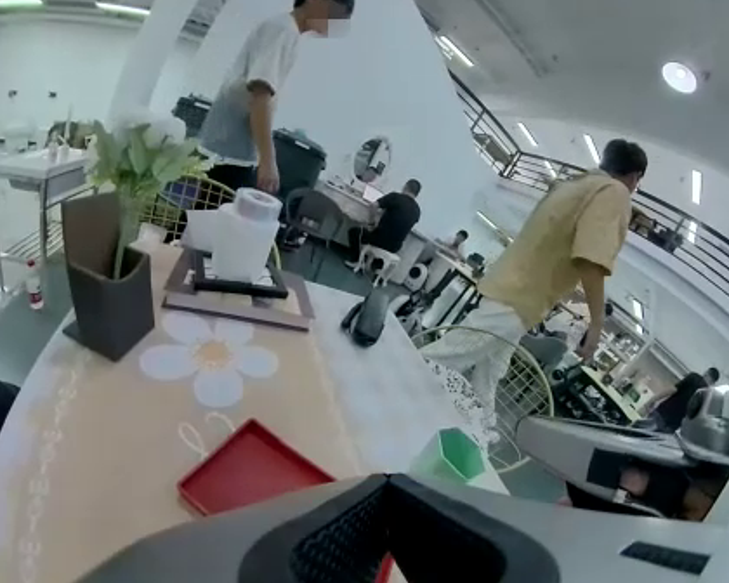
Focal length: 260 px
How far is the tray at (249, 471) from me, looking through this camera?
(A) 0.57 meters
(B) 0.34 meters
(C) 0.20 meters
C
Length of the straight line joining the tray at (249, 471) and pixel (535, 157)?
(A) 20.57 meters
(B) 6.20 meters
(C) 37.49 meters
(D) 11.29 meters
B
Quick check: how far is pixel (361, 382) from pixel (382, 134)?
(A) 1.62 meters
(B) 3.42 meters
B
